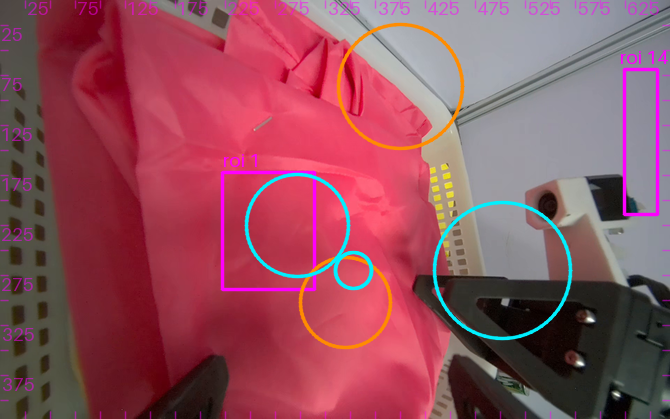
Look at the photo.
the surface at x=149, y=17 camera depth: 8cm
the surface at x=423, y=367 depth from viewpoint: 16cm
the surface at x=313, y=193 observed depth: 12cm
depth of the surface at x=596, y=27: 45cm
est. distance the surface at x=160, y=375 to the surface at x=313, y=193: 9cm
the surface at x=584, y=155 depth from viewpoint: 52cm
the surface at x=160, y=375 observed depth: 8cm
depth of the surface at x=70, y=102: 8cm
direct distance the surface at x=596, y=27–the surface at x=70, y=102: 76cm
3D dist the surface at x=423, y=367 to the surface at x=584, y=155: 66cm
